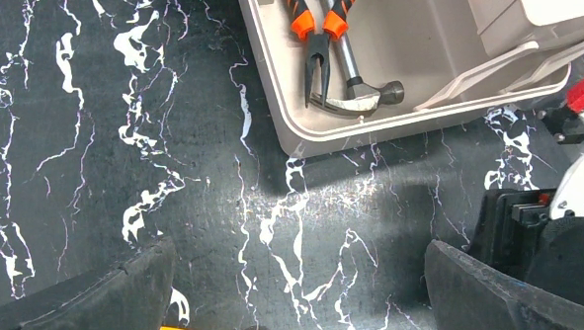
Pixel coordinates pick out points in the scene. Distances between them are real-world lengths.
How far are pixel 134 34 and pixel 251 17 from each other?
0.14 metres

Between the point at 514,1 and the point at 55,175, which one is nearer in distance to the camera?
the point at 514,1

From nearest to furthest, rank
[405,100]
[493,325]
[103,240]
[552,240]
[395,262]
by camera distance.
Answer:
[493,325], [552,240], [103,240], [395,262], [405,100]

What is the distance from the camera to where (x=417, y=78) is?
1.335 feet

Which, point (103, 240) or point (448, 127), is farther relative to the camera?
point (448, 127)

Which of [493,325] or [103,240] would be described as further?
[103,240]

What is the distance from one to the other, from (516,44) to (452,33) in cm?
15.9

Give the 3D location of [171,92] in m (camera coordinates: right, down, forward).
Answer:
(-0.102, -0.061, 0.370)

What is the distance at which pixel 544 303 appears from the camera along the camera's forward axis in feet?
0.28

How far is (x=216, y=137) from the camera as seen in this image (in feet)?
1.20

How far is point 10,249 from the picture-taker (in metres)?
0.32

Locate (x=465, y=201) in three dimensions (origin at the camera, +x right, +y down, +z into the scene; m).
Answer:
(0.160, 0.033, 0.385)

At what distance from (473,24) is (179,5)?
0.870 feet

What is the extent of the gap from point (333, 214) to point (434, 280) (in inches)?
8.98

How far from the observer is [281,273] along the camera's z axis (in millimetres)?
345

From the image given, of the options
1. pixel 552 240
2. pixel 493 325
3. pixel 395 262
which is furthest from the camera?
pixel 395 262

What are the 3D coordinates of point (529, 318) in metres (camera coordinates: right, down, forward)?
(0.047, 0.030, 0.080)

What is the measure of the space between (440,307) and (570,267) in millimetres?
126

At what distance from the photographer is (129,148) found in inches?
13.89

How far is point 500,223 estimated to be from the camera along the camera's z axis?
26.8 cm

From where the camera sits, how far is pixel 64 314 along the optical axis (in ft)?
0.27

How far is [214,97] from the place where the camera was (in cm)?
37.4

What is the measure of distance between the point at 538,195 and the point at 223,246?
0.23 metres
